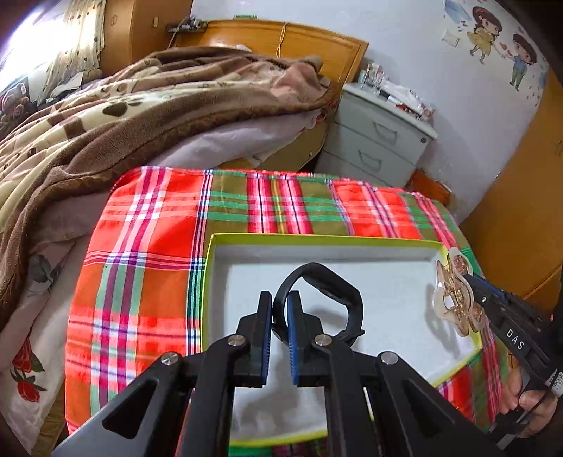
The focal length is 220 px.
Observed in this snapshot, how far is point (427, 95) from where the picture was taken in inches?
30.30

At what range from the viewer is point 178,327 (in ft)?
0.467

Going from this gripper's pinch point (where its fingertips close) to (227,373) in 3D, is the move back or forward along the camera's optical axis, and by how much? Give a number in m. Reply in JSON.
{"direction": "back", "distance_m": 0.074}

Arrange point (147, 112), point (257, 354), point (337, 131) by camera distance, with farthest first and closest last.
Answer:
1. point (337, 131)
2. point (147, 112)
3. point (257, 354)

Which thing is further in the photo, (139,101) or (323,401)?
(139,101)

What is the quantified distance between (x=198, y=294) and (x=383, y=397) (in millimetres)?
150

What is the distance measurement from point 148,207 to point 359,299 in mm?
218

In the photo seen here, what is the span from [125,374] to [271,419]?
0.111m

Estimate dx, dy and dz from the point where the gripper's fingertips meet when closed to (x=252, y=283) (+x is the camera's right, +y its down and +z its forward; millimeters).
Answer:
(-21, 0, 48)

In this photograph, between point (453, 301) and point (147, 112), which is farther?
point (147, 112)

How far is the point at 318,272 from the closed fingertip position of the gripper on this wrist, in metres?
0.031

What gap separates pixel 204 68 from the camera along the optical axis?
64.9 cm

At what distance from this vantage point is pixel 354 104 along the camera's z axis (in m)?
0.653

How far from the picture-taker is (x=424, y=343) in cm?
17.0

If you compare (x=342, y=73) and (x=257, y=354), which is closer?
(x=257, y=354)

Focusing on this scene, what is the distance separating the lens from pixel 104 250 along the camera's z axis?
15.8 centimetres

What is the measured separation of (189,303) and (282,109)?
1.614ft

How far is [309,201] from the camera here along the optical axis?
0.254 m

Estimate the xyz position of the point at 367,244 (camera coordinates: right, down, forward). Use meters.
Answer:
(0.089, 0.003, 0.204)

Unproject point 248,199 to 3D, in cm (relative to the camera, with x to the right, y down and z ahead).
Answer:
(-3.3, -4.7, 23.6)

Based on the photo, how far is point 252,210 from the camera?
0.228 meters

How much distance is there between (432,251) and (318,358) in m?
0.250

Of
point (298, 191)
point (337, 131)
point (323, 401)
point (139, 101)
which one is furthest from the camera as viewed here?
point (337, 131)

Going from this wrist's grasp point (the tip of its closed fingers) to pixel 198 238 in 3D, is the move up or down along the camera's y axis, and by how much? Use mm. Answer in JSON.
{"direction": "up", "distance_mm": 38}

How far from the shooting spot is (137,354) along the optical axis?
0.120 meters

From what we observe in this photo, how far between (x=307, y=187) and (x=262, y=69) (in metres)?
0.805

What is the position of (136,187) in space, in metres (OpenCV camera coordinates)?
(-0.166, -0.064, 0.209)
